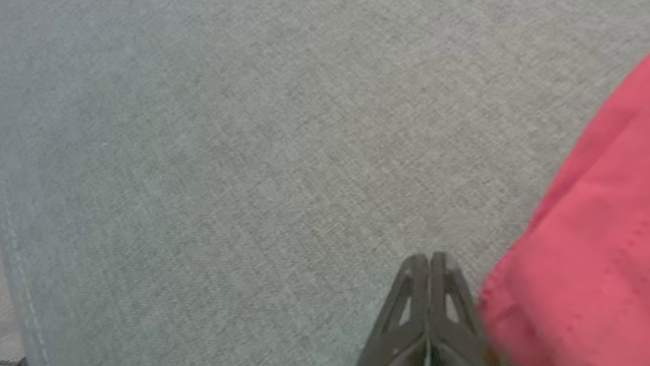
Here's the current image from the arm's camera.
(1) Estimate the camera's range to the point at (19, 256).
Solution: The point at (19, 256) sits 18.0 centimetres from the camera.
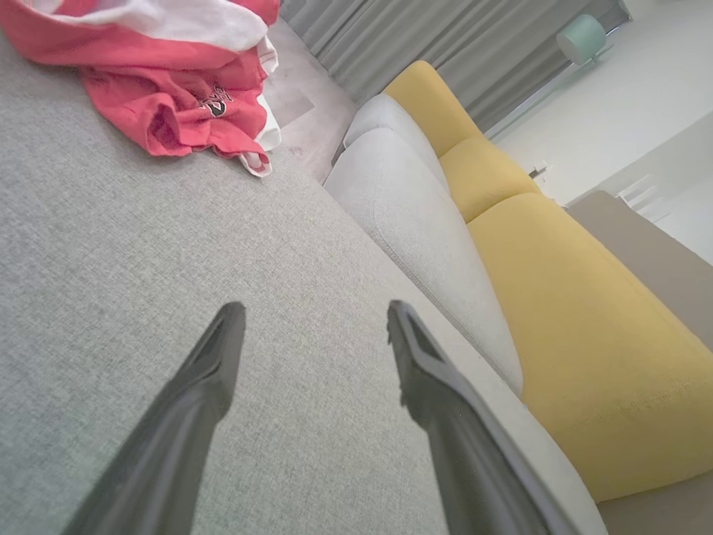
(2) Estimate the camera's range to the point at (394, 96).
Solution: The point at (394, 96) sits 274.7 centimetres from the camera.
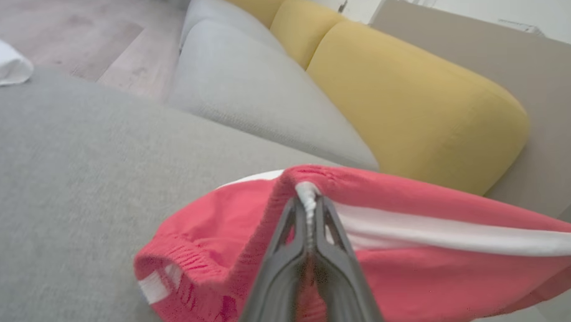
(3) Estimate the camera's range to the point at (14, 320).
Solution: The point at (14, 320) sits 16.6 centimetres from the camera.
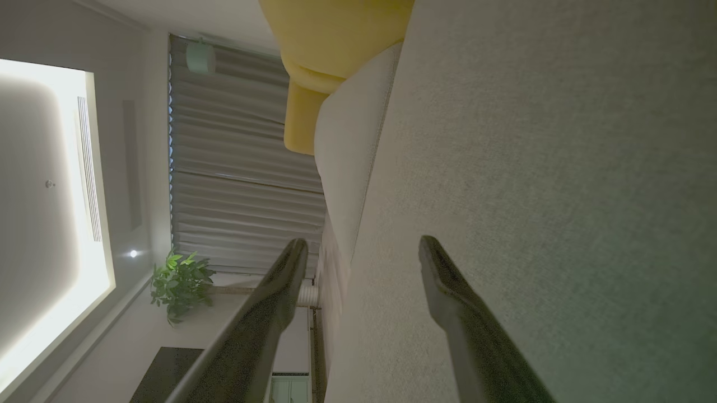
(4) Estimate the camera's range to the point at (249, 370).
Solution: The point at (249, 370) sits 6.2 centimetres from the camera.
